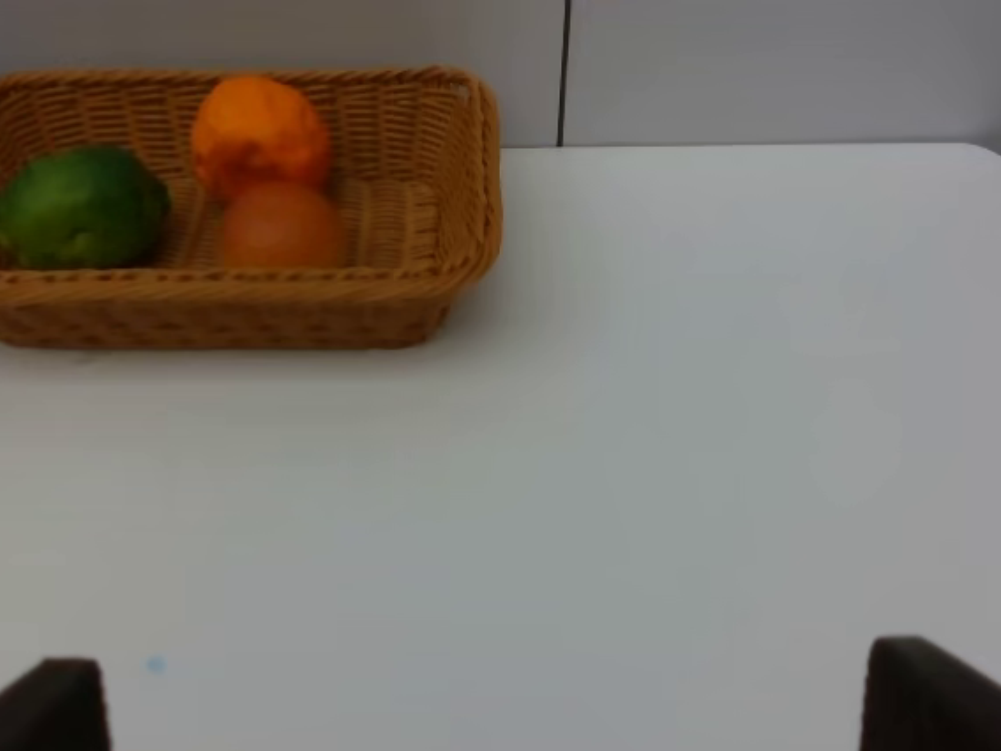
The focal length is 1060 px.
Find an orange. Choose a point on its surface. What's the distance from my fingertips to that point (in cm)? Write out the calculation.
Where the fingertips would meet: at (489, 704), depth ≈ 12.0 cm
Orange: at (260, 131), depth ≈ 56.0 cm
Ahead = object depth - fingertip depth = 56.0 - 12.0 = 44.0 cm
Right of the fingertips ≈ -10.3 cm
Down from the fingertips ≈ -18.7 cm
Total distance = √(ahead² + right² + down²) = √(44.0² + (-10.3)² + (-18.7)²) = 48.9 cm
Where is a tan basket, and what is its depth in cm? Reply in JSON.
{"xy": [417, 181], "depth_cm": 64.0}
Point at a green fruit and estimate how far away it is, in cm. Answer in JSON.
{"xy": [87, 207], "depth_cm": 53.6}
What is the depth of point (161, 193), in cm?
58.4
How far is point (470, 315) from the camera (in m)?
0.571
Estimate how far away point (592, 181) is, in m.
0.655
